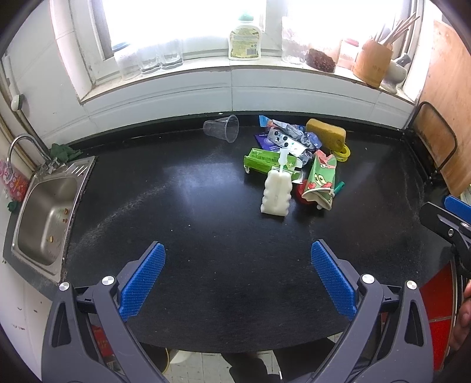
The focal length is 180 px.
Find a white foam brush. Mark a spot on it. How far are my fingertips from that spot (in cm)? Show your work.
Where the fingertips would meet: at (236, 238), depth ≈ 13.1 cm
White foam brush: at (277, 193), depth ≈ 31.8 cm
Ahead = object depth - fingertip depth = 31.8 - 13.1 = 18.7 cm
Right of the fingertips ≈ 7.3 cm
Down from the fingertips ≈ -3.1 cm
Distance = sqrt(ahead^2 + right^2 + down^2) = sqrt(18.7^2 + 7.3^2 + (-3.1)^2) = 20.3 cm
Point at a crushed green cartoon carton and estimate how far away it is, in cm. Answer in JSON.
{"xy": [321, 183], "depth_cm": 30.3}
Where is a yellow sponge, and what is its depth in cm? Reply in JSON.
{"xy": [325, 133], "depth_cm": 37.0}
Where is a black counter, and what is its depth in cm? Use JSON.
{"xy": [206, 224], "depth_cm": 32.9}
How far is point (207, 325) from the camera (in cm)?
23.2
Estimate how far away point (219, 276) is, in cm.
27.8
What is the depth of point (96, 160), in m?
0.432
